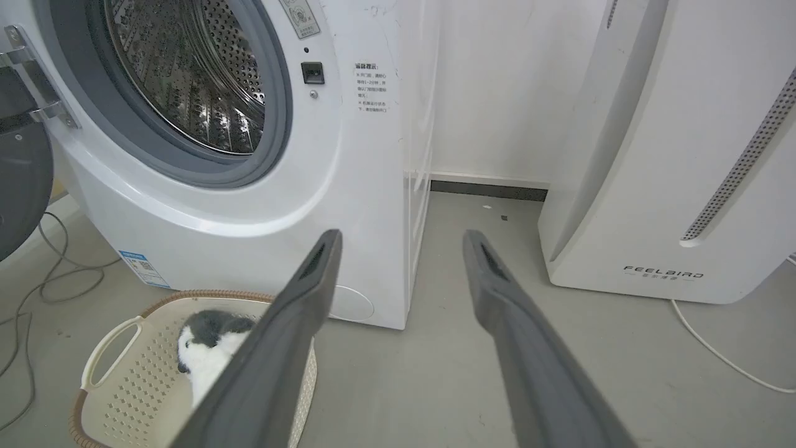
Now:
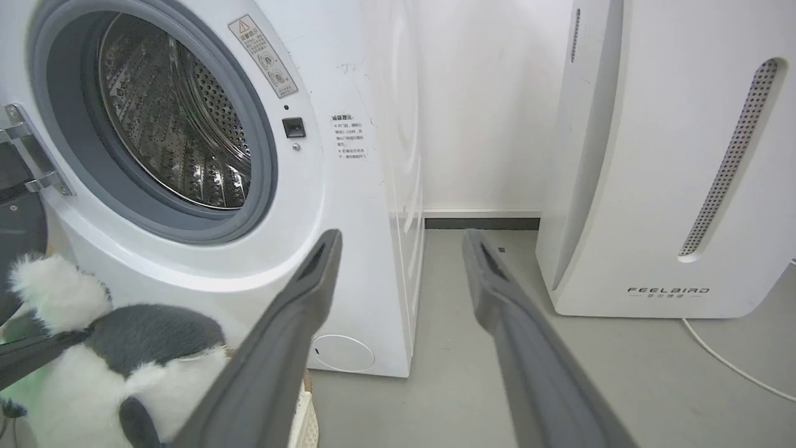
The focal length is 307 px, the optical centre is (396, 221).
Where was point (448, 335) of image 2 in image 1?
[444, 295]
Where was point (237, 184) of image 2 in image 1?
[244, 129]
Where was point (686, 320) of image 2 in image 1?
[675, 301]
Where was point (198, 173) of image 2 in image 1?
[204, 114]
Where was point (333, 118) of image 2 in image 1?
[356, 66]
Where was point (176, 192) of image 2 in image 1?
[183, 132]
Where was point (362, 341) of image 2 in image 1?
[364, 294]
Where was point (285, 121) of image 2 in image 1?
[304, 64]
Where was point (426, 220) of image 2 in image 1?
[432, 182]
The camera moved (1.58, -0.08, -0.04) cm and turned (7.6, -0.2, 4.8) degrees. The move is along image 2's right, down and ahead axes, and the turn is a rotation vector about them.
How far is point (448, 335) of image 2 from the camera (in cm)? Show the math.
Match in image 1: (444, 295)
Lens distortion: small
Corrected for the turn = (444, 295) rotated by (-7.6, 0.2, -4.8) degrees = (455, 335)
Parallax in x = 455 - 448 = 7 px, too small to triangulate
Depth by eye ≈ 65.2 cm
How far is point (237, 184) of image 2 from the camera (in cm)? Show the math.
Match in image 1: (244, 129)
Lens distortion: small
Corrected for the turn = (244, 129) rotated by (-7.6, 0.2, -4.8) degrees = (244, 184)
Parallax in x = 244 - 237 = 7 px, too small to triangulate
Depth by eye ≈ 55.3 cm
